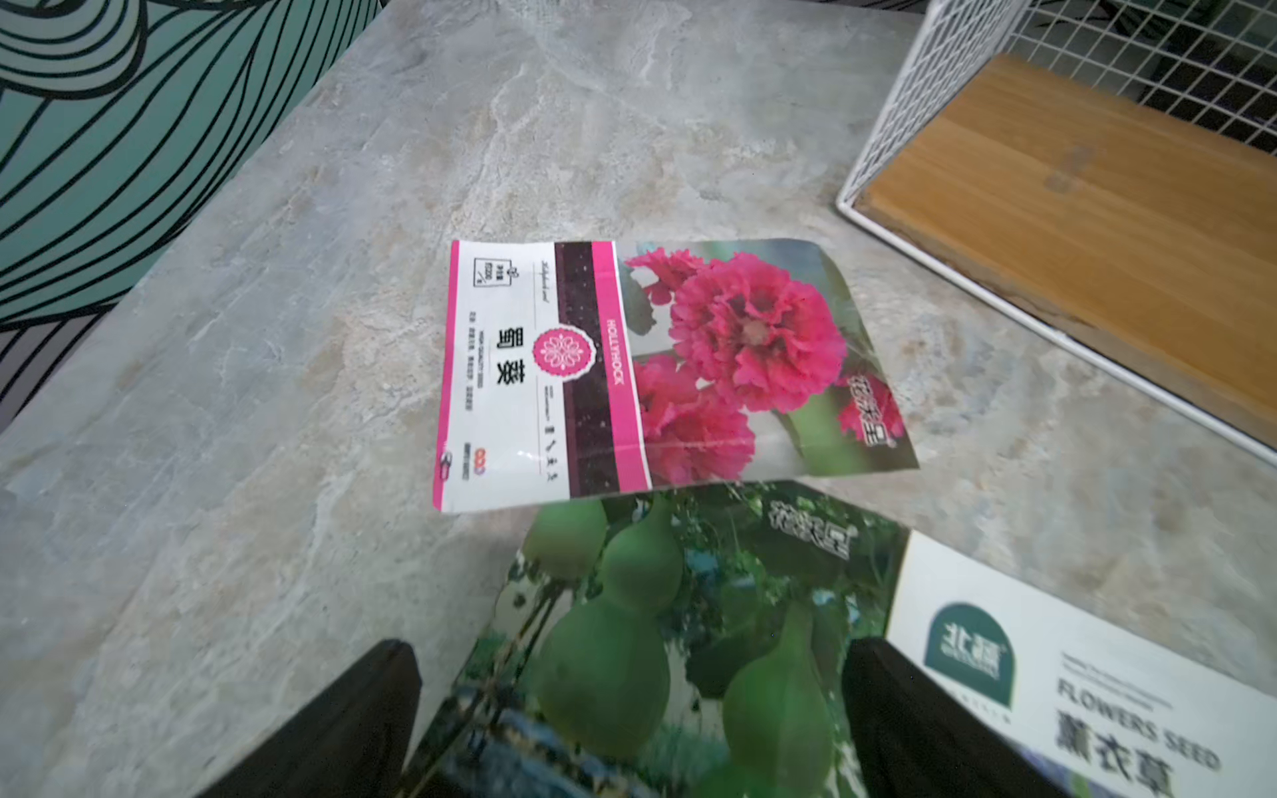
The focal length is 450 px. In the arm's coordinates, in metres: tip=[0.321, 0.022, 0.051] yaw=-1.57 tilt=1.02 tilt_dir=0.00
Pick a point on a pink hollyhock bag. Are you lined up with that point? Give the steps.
Pink hollyhock bag: pixel (662, 372)
Spot straight below the gripper: (632, 668)
Gap right in the picture ≈ 0.013 m
Gap up in the picture ≈ 0.096 m
Picture right, in the arm's axes = (cos(yaw), sin(yaw)) = (cos(-1.57), sin(-1.57)) = (0.001, -1.000)
Picture up, in the arm's axes = (-sin(yaw), cos(yaw)) = (1.000, 0.001)
Move = gap right · picture right + gap up · picture up = 0.013 · (0.001, -1.000) + 0.096 · (1.000, 0.001) = (0.096, -0.013) m
New position = tip + move = (0.321, 0.022) + (0.096, -0.013) = (0.417, 0.009) m
Distance to move = √(0.096² + (-0.013)²) = 0.097 m
Lined up (within 0.02 m)? 0.097 ≥ 0.02, so no
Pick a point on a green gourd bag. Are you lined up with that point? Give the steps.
Green gourd bag: pixel (678, 621)
Spot straight below the gripper: (632, 668)
Gap right in the picture ≈ 0.014 m
Gap up in the picture ≈ 0.012 m
Picture right, in the arm's axes = (cos(yaw), sin(yaw)) = (cos(-1.57), sin(-1.57)) = (0.001, -1.000)
Picture up, in the arm's axes = (-sin(yaw), cos(yaw)) = (1.000, 0.001)
Move = gap right · picture right + gap up · picture up = 0.014 · (0.001, -1.000) + 0.012 · (1.000, 0.001) = (0.012, -0.014) m
New position = tip + move = (0.321, 0.022) + (0.012, -0.014) = (0.333, 0.008) m
Distance to move = √(0.012² + (-0.014)²) = 0.018 m
Lined up (within 0.02 m)? 0.018 < 0.02, so yes
